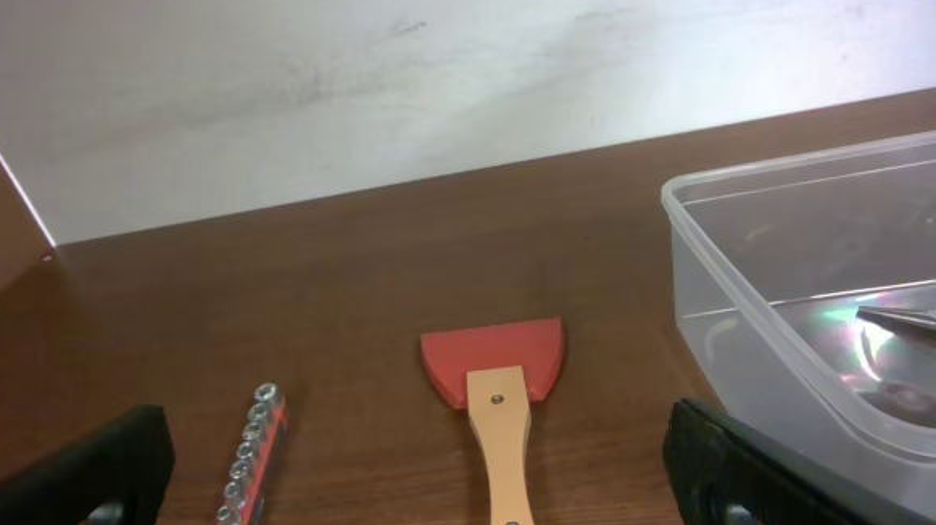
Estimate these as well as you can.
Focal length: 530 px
How far laterally do the gripper fingers have to travel to be aligned with the container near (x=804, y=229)?
Estimate: 22.5 centimeters right.
left/right distance from the fingertips to the orange-bladed scraper
4.5 centimeters right to line up with the orange-bladed scraper.
Advance the TCP 13 centimeters along its approach direction: would it remain short of the container? True or false?
True
